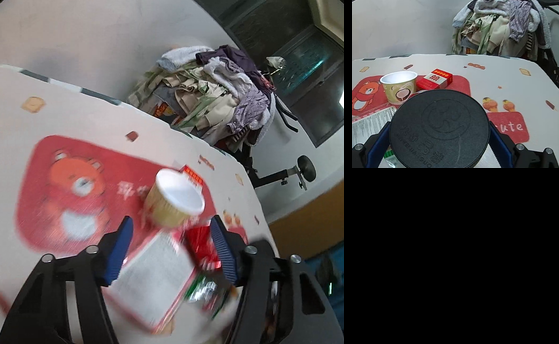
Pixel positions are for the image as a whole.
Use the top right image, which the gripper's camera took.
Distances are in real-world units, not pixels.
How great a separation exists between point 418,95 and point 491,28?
664mm

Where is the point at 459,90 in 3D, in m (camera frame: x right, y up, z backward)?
(0.010, -0.015, -0.295)

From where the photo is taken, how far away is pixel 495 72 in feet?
1.199

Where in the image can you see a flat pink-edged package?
(367, 125)

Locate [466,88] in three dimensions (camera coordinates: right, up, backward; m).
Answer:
(0.028, -0.012, -0.299)

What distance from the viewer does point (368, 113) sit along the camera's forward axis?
20.4 cm

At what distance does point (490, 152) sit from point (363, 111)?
0.295 metres

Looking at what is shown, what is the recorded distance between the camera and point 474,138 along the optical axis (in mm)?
82

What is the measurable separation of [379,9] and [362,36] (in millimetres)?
328

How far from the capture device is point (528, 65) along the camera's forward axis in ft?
1.408

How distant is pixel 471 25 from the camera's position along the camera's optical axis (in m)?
0.727

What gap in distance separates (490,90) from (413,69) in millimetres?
258

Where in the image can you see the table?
[544,91]

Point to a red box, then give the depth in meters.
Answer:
[435, 81], 0.284 meters

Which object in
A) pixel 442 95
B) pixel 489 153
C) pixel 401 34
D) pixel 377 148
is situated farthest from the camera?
pixel 401 34

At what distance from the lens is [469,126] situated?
3.58 inches

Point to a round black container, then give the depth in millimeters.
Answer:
[439,135], 84 millimeters

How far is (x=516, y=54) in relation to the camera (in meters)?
0.668

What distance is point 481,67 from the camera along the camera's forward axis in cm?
39.0

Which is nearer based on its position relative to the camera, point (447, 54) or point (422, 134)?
point (422, 134)

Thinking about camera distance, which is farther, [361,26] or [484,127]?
[361,26]

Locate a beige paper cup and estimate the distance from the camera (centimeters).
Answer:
(399,87), 21.2 centimeters
